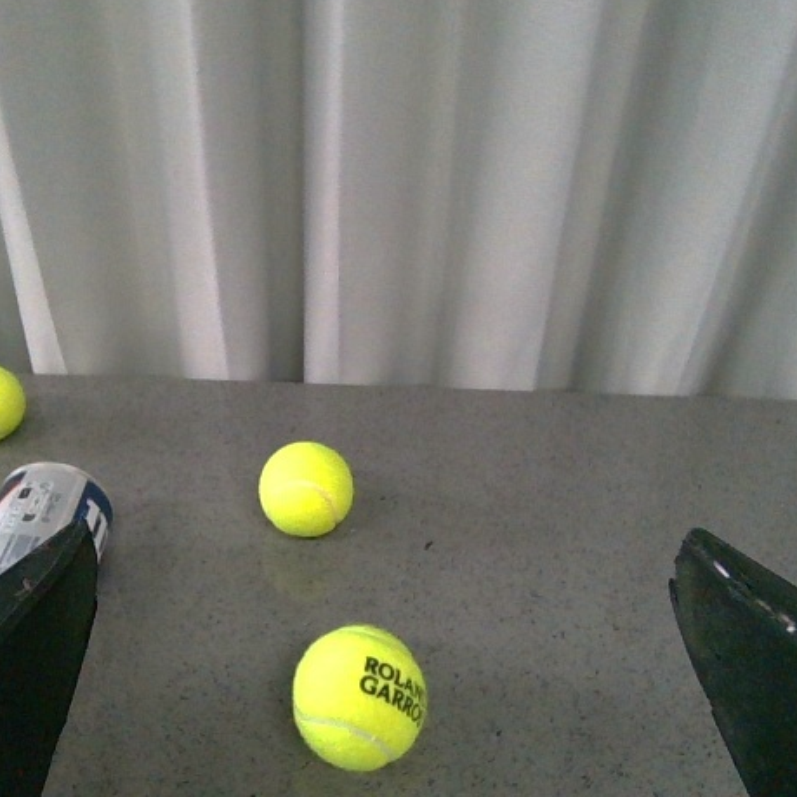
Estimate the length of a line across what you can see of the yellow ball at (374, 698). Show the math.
Actual size ≈ 6.4 cm
Endpoints: (294, 698), (426, 698)
Apparent size = 426 − 294 = 132 px
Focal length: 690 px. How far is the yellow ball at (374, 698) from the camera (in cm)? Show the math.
Distance = focal length × actual size ÷ apparent size = 690 × 6.4 ÷ 132 = 33.5 cm
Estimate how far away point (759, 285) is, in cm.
67.2
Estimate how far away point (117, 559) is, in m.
0.48
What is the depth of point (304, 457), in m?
0.48
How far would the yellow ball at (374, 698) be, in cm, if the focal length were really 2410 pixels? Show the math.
Distance = focal length × actual size ÷ apparent size = 2410 × 6.4 ÷ 132 = 116.8 cm
